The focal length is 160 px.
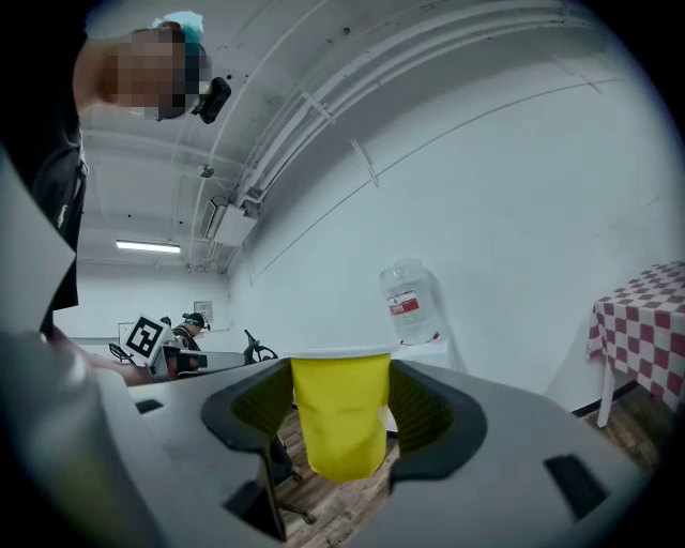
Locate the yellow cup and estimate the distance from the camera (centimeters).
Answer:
(340, 412), 8.3 centimeters

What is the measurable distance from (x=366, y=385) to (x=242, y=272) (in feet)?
11.32

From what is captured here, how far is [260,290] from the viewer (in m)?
2.34

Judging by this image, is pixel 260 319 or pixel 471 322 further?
pixel 260 319

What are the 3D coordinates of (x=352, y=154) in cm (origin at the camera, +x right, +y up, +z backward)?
(9.7, 115.8, -132.2)

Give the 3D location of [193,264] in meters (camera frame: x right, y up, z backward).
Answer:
(-3.471, 0.273, -2.972)

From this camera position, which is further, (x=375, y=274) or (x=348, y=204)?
(x=348, y=204)

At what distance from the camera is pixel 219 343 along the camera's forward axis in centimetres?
305.8

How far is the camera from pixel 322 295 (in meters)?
1.49

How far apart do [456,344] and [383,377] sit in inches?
39.24

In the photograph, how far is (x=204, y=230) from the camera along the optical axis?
6.639 ft

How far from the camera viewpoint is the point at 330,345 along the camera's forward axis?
1.41 meters

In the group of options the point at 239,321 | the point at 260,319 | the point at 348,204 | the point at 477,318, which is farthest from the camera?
the point at 239,321

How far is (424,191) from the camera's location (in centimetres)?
94.2

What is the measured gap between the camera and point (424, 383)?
0.07 m

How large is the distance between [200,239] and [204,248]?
13.61 inches

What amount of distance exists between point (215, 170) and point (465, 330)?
9.924 feet

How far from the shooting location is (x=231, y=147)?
4.669ft
